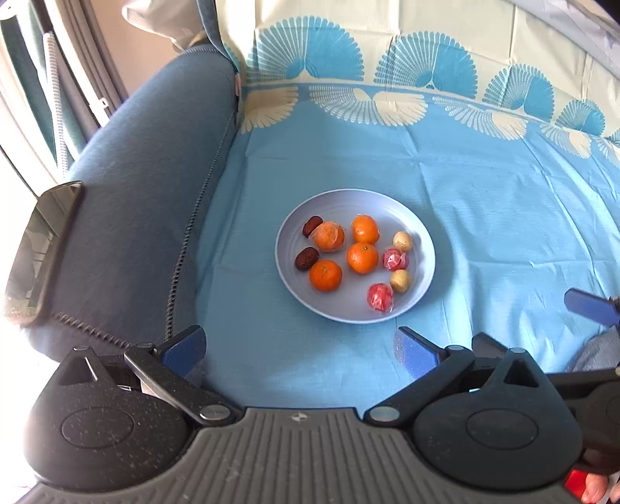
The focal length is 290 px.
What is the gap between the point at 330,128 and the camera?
0.526m

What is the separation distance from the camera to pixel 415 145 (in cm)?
48.7

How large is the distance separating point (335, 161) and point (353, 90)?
0.257 m

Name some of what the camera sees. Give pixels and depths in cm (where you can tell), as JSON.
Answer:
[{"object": "pale blue plate", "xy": [422, 248], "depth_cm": 34.7}, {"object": "dark phone", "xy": [40, 252]}, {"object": "patterned cloth", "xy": [484, 202], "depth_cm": 40.5}, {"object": "blue sofa armrest", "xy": [147, 193], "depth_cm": 28.8}]

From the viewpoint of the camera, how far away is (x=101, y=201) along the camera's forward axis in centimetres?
24.7

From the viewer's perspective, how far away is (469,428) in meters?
0.049

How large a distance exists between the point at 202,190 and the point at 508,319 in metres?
0.464

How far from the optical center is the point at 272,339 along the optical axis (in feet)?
1.020

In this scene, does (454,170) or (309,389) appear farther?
(454,170)

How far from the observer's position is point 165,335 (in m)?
0.263

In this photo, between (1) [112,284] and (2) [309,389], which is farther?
(2) [309,389]

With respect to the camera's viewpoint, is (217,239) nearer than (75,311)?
No

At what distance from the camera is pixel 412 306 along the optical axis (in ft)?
1.067

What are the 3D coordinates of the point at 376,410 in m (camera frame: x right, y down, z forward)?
(0.018, 0.037, 0.061)

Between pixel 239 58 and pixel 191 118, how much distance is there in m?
0.266

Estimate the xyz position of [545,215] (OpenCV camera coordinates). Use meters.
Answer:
(0.443, -0.079, 0.380)

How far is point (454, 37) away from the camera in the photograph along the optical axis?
1.476 ft

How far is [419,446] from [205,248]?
37.2cm
